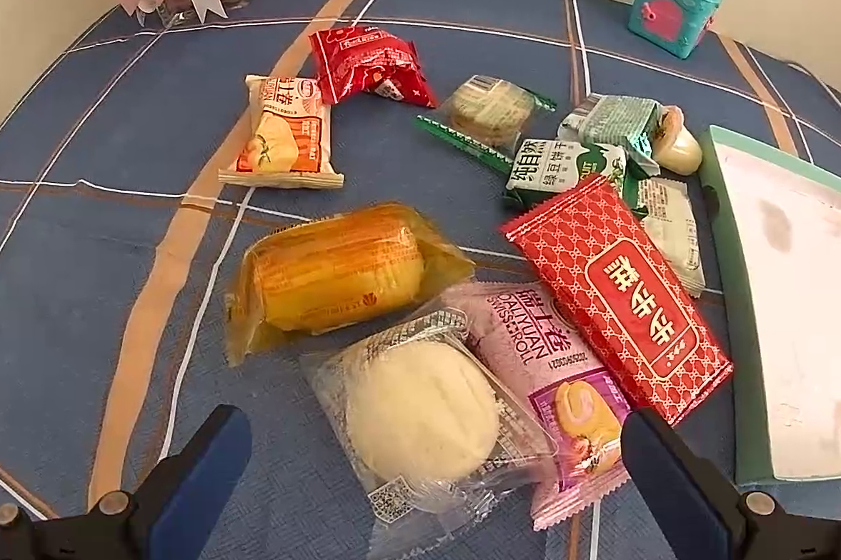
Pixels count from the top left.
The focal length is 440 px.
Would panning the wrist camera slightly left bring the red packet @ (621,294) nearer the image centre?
no
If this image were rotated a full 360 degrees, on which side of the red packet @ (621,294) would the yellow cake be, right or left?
left
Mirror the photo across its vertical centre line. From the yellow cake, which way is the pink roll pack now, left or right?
left
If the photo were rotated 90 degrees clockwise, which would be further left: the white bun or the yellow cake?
the white bun
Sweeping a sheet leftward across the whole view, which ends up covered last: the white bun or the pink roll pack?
the white bun
